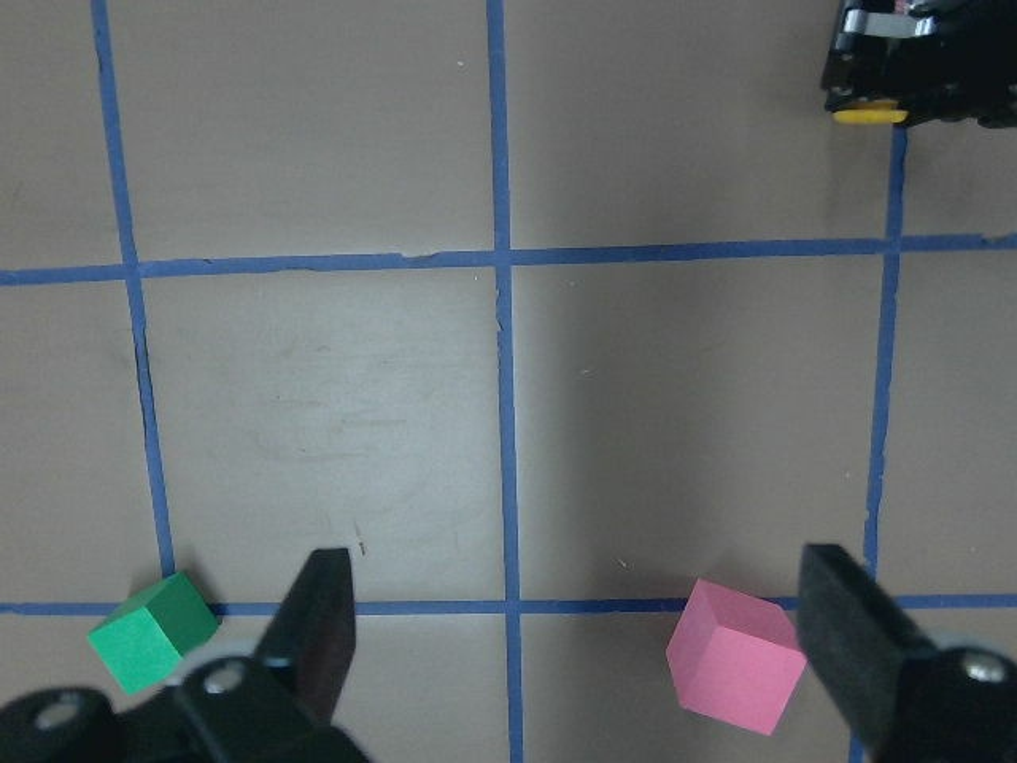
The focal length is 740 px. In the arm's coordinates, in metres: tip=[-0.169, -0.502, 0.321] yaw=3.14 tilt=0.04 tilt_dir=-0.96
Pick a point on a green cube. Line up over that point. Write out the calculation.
Green cube: at (164, 620)
Where the gripper would land: (561, 352)
Offset right in the image ≈ -0.255 m
Offset up in the image ≈ -0.164 m
Image right, in the arm's axes = (cos(yaw), sin(yaw)) = (cos(3.14), sin(3.14)) = (-1.000, 0.002)
Image up, in the arm's axes = (-sin(yaw), cos(yaw)) = (-0.002, -1.000)
Move = offset right * image right + offset up * image up = -0.255 * (-1.000, 0.002) + (-0.164) * (-0.002, -1.000) = (0.255, 0.163) m
Target = tip + move = (-0.169, -0.502) + (0.255, 0.163) = (0.086, -0.339) m
Distance to move = sqrt(0.255^2 + 0.163^2) = 0.303 m
Lined up already (within 0.02 m)? 0.303 >= 0.02, so no
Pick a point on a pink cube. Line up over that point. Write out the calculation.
Pink cube: at (736, 660)
Where the gripper would land: (561, 352)
Offset right in the image ≈ 0.103 m
Offset up in the image ≈ -0.179 m
Image right, in the arm's axes = (cos(yaw), sin(yaw)) = (cos(3.14), sin(3.14)) = (-1.000, 0.002)
Image up, in the arm's axes = (-sin(yaw), cos(yaw)) = (-0.002, -1.000)
Move = offset right * image right + offset up * image up = 0.103 * (-1.000, 0.002) + (-0.179) * (-0.002, -1.000) = (-0.103, 0.179) m
Target = tip + move = (-0.169, -0.502) + (-0.103, 0.179) = (-0.272, -0.323) m
Distance to move = sqrt((-0.103)^2 + 0.179^2) = 0.207 m
Lined up already (within 0.02 m)? 0.207 >= 0.02, so no
